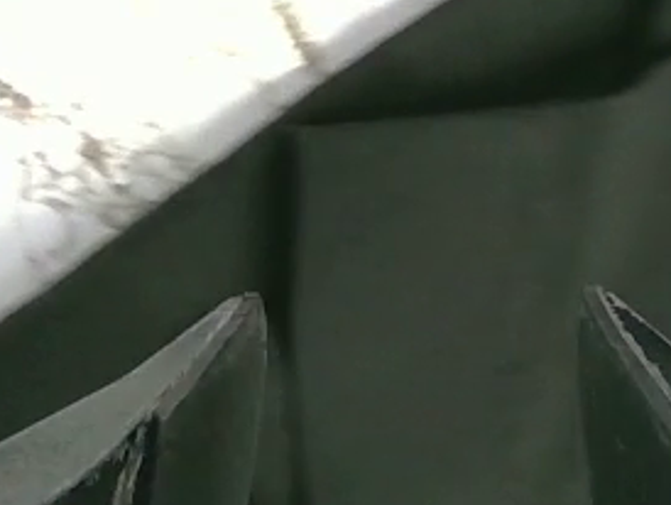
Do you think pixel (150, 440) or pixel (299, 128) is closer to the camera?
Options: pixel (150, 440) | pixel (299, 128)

pixel (150, 440)

